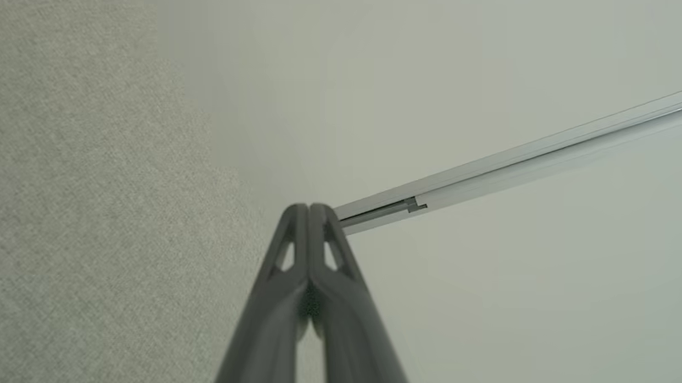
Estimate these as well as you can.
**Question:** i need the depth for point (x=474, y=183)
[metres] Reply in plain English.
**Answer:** Point (x=474, y=183) sits about 0.66 meters away.

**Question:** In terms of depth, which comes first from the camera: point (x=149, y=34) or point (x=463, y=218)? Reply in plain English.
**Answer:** Going with point (x=149, y=34).

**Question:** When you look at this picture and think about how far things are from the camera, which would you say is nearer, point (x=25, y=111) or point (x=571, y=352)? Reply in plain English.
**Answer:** Point (x=25, y=111), by the look of it.

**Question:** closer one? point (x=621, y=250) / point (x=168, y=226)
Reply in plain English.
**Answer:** Point (x=168, y=226), it seems.

